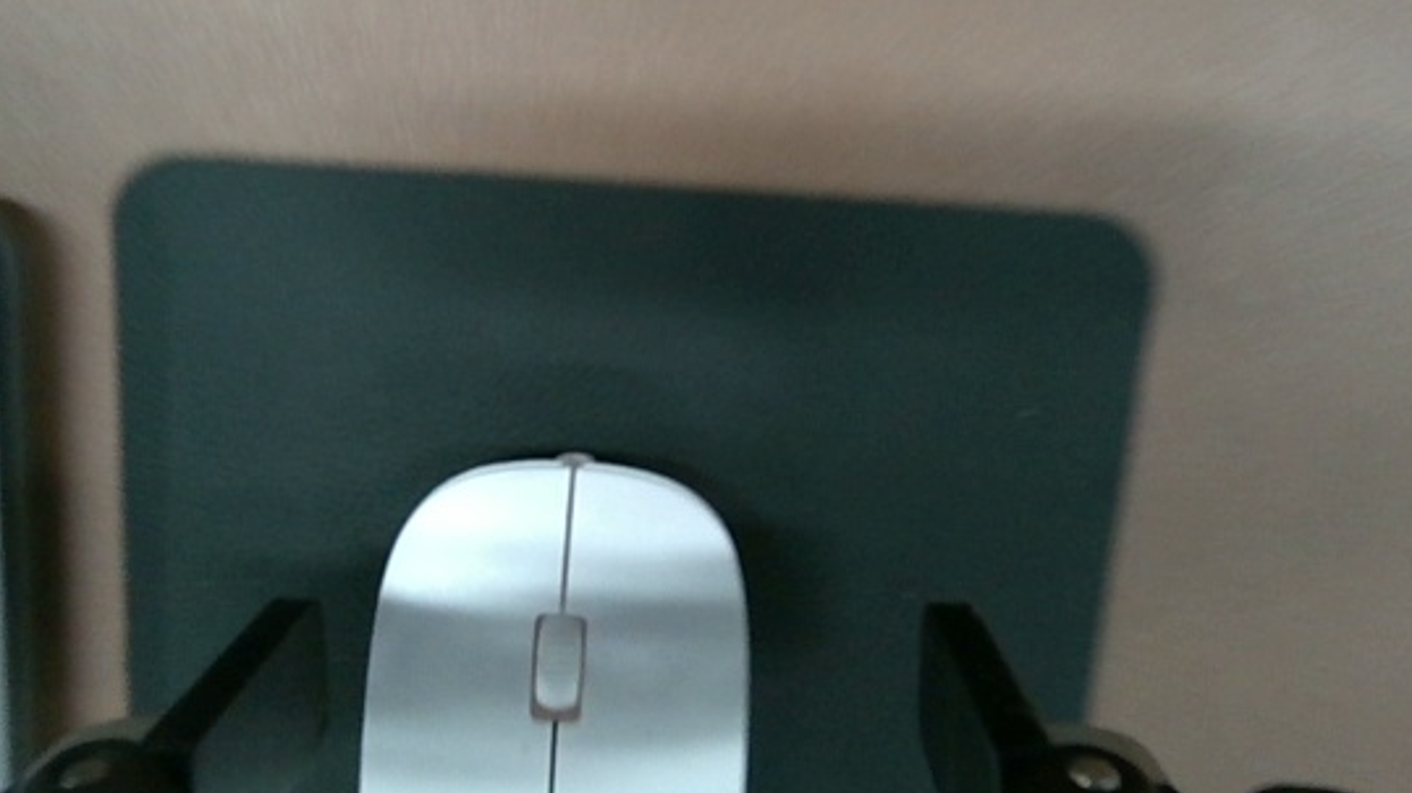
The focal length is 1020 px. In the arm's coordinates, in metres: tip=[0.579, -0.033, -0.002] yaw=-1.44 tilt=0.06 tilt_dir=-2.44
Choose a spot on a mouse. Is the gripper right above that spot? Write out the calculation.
Mouse: pixel (554, 739)
Going straight down, the gripper lands at: (623, 661)
Offset right in the picture ≈ -0.011 m
Offset up in the picture ≈ -0.006 m
Picture right, in the arm's axes = (cos(yaw), sin(yaw)) = (cos(-1.44), sin(-1.44)) = (0.130, -0.991)
Picture up, in the arm's axes = (-sin(yaw), cos(yaw)) = (0.991, 0.130)
Move = offset right · picture right + offset up · picture up = -0.011 · (0.130, -0.991) + (-0.006) · (0.991, 0.130) = (-0.007, 0.010) m
New position = tip + move = (0.579, -0.033) + (-0.007, 0.010) = (0.572, -0.023) m
Length of the move = √((-0.007)² + 0.010²) = 0.012 m
Lined up (within 0.02 m)? 0.012 < 0.02, so yes
